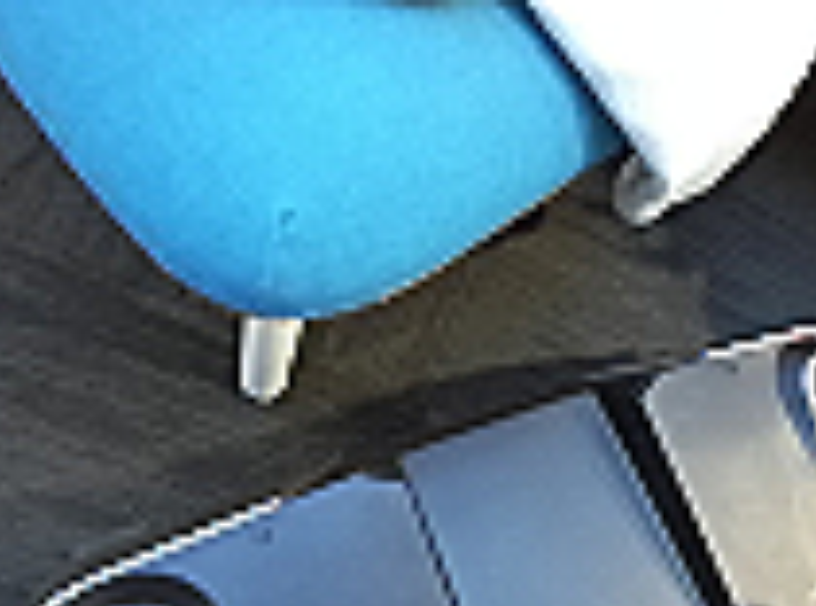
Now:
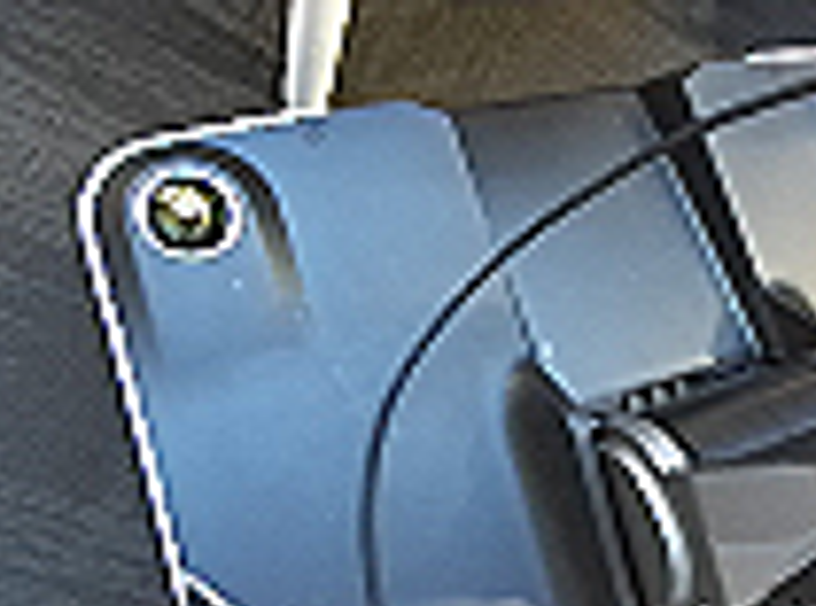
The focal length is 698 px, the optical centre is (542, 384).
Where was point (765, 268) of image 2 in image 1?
[741, 594]
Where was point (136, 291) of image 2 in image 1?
out of view
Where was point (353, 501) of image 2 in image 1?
out of view
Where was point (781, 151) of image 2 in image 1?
[743, 454]
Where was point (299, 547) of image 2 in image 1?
out of view
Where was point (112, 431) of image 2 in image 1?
out of view
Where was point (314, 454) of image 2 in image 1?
out of view
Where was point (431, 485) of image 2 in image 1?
out of view
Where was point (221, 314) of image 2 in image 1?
out of view
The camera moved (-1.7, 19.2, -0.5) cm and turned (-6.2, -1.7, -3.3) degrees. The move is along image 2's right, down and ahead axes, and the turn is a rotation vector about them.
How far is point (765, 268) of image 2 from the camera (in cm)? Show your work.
In image 1: (741, 594)
Lens distortion: small
Without the rotation = (741, 594) rotated by (6.2, 1.7, 3.3) degrees = (748, 527)
Parallax in y = 527 - 268 = 259 px
Pixels from centre = 527 - 384 = 143 px
Depth = (focal length * move down - pixels from centre * move ahead) / parallax = (698 * 19.2 - 143 * (-0.5)) / 259 = (13401.6 - (-71.5)) / 259 = 13473.1 / 259 = 52.0 cm
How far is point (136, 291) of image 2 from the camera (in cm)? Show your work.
In image 1: out of view, so can't triangulate
Depth by eye: about 37.8 cm
